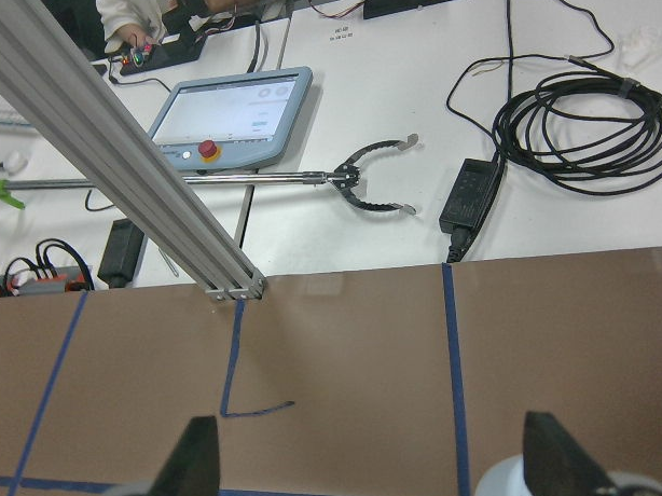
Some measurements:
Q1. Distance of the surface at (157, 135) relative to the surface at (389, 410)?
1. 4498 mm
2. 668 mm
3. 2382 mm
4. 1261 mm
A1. 2.

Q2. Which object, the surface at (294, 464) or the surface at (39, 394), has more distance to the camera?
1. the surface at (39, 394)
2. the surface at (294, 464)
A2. 1.

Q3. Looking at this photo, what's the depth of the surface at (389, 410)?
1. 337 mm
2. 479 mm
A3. 2.

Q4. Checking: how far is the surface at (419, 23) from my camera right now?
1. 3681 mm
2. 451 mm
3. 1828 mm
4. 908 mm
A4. 4.

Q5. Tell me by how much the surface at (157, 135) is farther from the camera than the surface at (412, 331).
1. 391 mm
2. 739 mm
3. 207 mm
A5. 1.

